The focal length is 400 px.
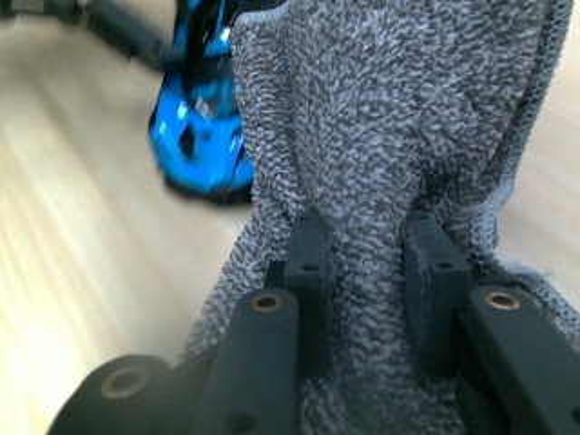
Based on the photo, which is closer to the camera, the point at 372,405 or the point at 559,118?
the point at 372,405

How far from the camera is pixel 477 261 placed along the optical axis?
0.287 ft

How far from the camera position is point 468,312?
6.2cm

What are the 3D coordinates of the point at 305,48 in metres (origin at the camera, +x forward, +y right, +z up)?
(0.090, 0.004, 0.039)

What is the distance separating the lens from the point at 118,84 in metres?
0.23

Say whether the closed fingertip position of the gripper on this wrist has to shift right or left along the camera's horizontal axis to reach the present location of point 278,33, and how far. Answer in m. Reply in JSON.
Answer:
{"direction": "left", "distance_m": 0.022}

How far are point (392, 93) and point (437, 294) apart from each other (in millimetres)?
42

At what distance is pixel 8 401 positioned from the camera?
0.528 ft

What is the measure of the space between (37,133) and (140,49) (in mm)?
99

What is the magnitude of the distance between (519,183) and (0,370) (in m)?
0.22

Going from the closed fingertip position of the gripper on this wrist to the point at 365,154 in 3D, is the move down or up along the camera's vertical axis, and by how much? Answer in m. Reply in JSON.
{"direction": "up", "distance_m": 0.019}

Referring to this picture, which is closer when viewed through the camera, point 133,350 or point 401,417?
point 401,417

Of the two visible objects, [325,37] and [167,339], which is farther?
[167,339]

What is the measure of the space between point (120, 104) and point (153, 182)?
0.06 metres

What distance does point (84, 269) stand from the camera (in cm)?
18.1

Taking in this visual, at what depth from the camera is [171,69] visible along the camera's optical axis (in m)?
0.18

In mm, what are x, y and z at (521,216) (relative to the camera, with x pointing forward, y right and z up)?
(149, 93, 0)

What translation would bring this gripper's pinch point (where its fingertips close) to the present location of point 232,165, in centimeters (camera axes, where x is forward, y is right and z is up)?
(5.5, -4.2, 2.8)

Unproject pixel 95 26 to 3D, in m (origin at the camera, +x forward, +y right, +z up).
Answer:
(0.168, -0.079, 0.078)

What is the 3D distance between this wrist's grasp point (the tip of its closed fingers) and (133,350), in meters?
0.10

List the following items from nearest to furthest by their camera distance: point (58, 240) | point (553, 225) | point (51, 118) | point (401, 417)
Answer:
point (401, 417) < point (553, 225) < point (58, 240) < point (51, 118)

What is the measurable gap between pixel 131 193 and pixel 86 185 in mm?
26

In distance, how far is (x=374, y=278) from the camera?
7.9 centimetres

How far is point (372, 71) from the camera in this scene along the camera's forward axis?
81mm

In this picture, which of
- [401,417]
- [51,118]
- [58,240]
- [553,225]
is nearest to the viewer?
[401,417]

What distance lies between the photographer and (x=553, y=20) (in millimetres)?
79

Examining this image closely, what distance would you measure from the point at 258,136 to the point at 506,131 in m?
0.06
